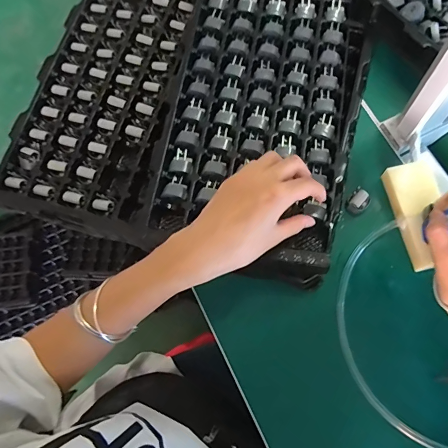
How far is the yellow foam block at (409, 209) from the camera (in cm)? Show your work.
Edge pixels: (397, 165), (432, 268)
True size: about 12.2 cm
Apparent size = sqrt((432 - 397)^2 + (268 - 165)^2) = 109 px
Focal length: about 380 px
Distance = focal length * true size / apparent size = 380 * 12.2 / 109 = 42.5 cm
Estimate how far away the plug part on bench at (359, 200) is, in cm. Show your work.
Edge pixels: (366, 190), (350, 214)
True size: about 3.3 cm
Apparent size = sqrt((366 - 350)^2 + (214 - 190)^2) = 29 px
Distance = focal length * true size / apparent size = 380 * 3.3 / 29 = 43.2 cm
